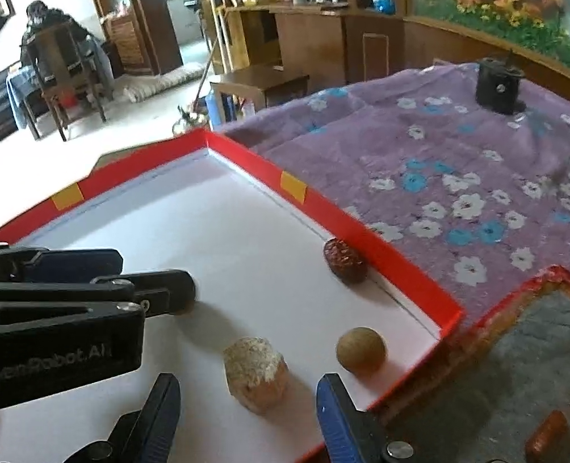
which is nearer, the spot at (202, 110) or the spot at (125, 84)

The spot at (202, 110).

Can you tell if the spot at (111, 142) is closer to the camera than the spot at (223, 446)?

No.

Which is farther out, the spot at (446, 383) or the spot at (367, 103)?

The spot at (367, 103).

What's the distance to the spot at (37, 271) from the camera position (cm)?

13.2 cm.

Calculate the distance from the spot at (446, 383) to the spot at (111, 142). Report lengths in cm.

251.2 cm.

